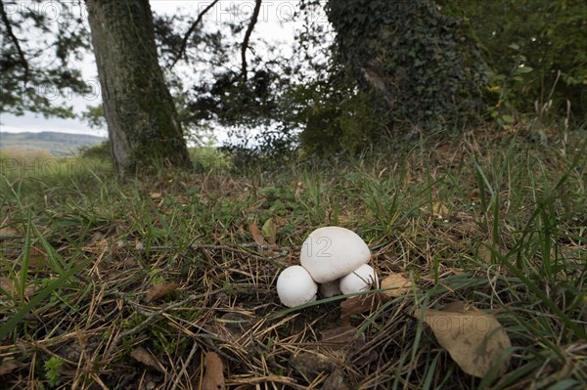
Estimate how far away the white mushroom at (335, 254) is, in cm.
26.4
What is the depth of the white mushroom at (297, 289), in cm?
25.7
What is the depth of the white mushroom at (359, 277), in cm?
26.2
